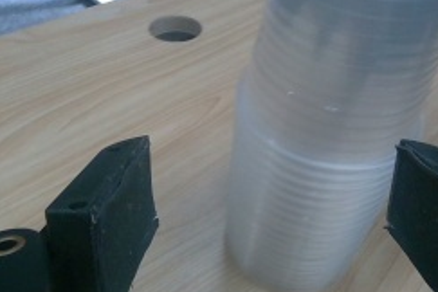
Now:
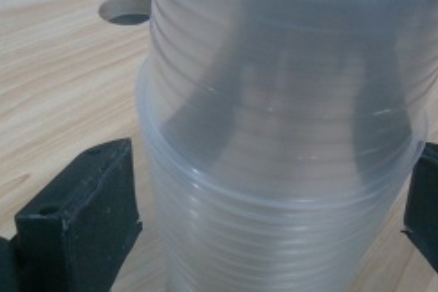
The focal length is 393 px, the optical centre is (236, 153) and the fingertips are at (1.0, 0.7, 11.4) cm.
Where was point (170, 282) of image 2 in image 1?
[228, 240]
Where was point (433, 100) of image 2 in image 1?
[433, 108]
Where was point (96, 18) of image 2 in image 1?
[147, 36]
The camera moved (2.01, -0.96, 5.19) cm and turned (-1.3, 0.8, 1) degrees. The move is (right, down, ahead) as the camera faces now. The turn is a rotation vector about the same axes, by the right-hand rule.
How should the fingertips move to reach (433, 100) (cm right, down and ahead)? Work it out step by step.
Same point in image 1: (433, 108)
Lens distortion: small
With the camera's turn undone = (433, 108) rotated by (1.3, -0.8, -1) degrees = (426, 96)
Parallax in x = 426 - 433 = -7 px, too small to triangulate
Depth by eye: about 26.2 cm
Right of the camera: about 13.3 cm
Down from the camera: about -3.6 cm
Offset = (right, down, depth) - fingertips = (13.3, -3.6, 26.2) - (1.0, 0.7, 11.4) = (12.3, -4.3, 14.8) cm
Would the fingertips close on that exact spot? no
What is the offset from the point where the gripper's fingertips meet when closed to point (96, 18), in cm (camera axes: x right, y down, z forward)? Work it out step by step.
Same point in image 1: (147, 36)
Lens distortion: small
With the camera's turn undone = (147, 36) rotated by (1.3, -0.8, -1) degrees = (138, 27)
Parallax in x = 138 - 96 = 42 px
Pixels from centre = 138 - 236 = -98 px
Depth = (focal length * move right - pixels from centre * move ahead) / parallax = (393 * 2.01 - (-98) * 5.19) / 42 = (789.93 - (-508.62)) / 42 = 1298.55 / 42 = 30.9 cm
Right of the camera = (x - centre x) * depth / focal length = (96 - 236) * 30.9 / 393 = -11.0 cm
Down from the camera = (y - centre y) * depth / focal length = (18 - 153) * 30.9 / 393 = -10.6 cm
Offset = (right, down, depth) - fingertips = (-11.0, -10.6, 30.9) - (1.0, 0.7, 11.4) = (-12.0, -11.3, 19.5) cm
Would the fingertips close on that exact spot? no
